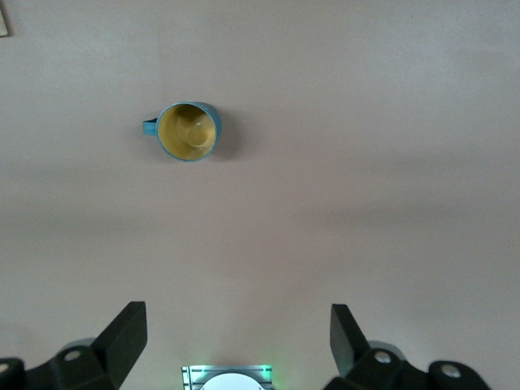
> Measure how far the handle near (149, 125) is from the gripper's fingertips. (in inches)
The fingertips are 13.6 inches from the handle near (149, 125).
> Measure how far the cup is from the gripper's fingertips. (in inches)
The fingertips are 16.1 inches from the cup.
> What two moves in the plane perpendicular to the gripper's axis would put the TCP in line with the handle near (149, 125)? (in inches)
The alignment correction needed for the handle near (149, 125) in the gripper frame is 5.6 inches left and 4.9 inches up.
